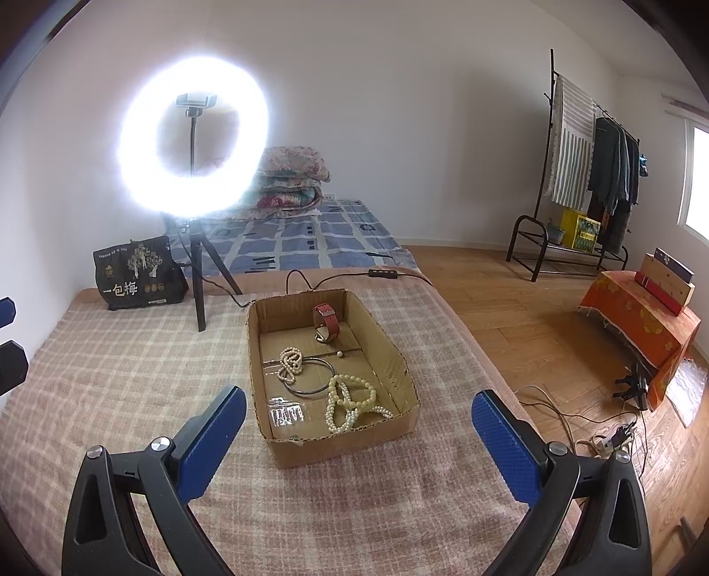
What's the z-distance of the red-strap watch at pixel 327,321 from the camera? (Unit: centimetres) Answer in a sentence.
In this image, the depth of the red-strap watch at pixel 327,321 is roughly 39.0 cm.
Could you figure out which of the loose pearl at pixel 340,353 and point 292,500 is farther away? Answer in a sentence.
Comparing how far the loose pearl at pixel 340,353 and point 292,500 are from the camera, the farther is the loose pearl at pixel 340,353.
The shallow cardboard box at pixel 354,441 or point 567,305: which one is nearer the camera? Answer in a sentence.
Between the shallow cardboard box at pixel 354,441 and point 567,305, the one closer to the camera is the shallow cardboard box at pixel 354,441.
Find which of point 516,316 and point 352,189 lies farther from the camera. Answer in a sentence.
Between point 516,316 and point 352,189, the more distant from the lens is point 352,189.
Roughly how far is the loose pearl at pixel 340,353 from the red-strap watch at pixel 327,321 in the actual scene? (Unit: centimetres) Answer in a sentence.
The actual distance between the loose pearl at pixel 340,353 and the red-strap watch at pixel 327,321 is close to 5.2 cm.
